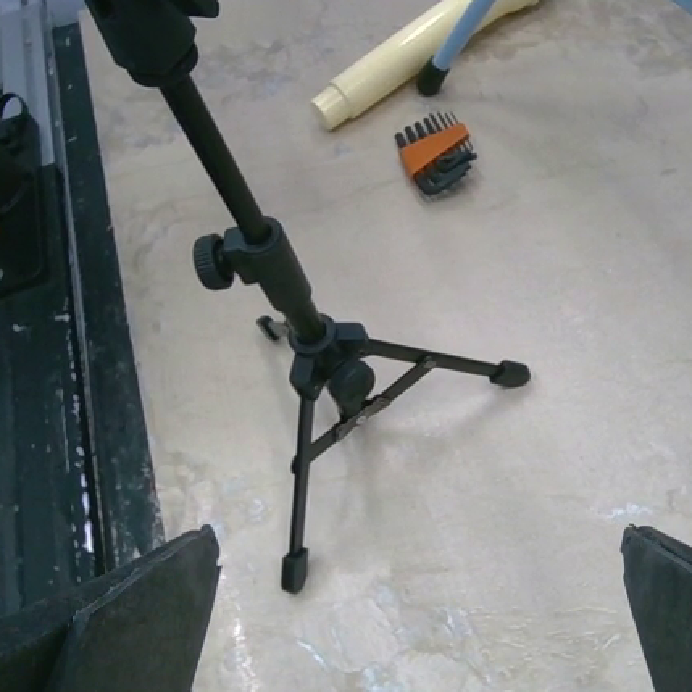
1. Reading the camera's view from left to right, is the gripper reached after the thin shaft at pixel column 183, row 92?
Yes
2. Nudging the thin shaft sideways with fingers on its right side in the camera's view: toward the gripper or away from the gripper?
Away from the gripper
